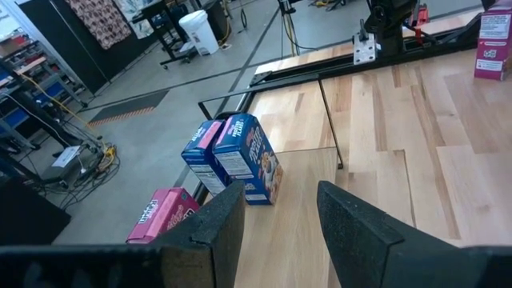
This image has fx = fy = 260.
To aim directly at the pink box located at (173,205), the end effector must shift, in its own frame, down.
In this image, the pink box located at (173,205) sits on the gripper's left.
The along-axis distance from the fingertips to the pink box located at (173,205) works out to 149mm.
